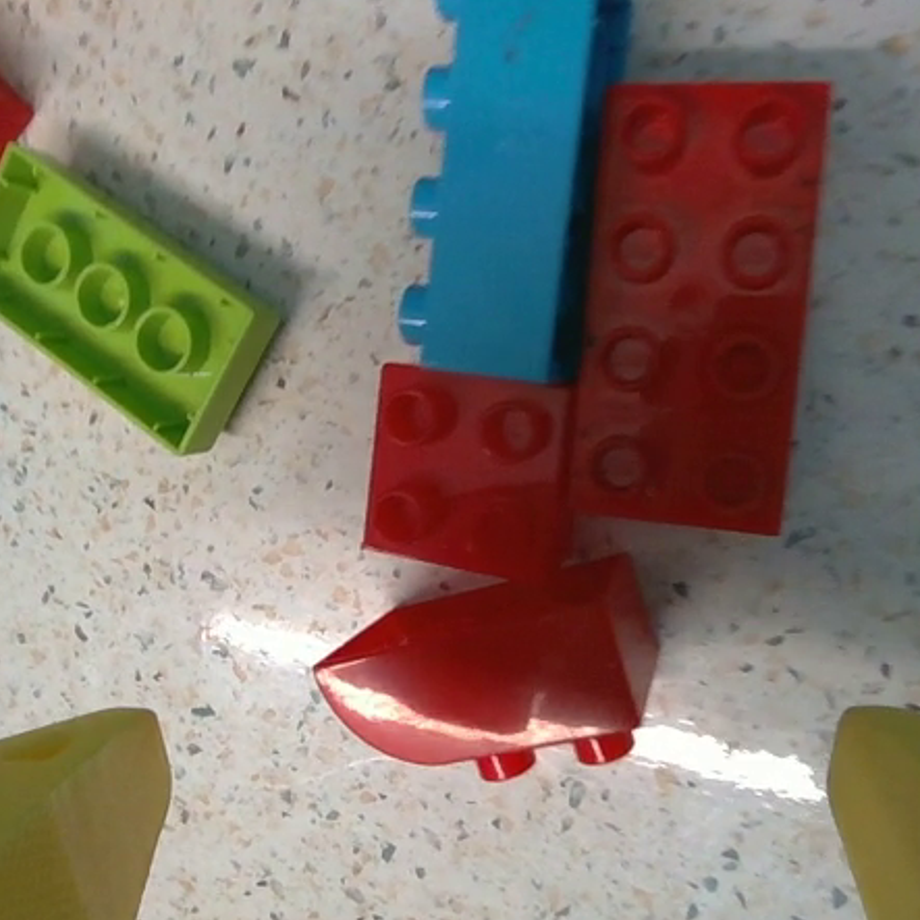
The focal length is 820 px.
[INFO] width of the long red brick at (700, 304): 3 cm.
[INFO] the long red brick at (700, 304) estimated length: 6 cm.
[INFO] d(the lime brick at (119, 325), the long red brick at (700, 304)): 11 cm.
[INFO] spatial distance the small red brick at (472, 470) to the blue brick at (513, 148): 5 cm.
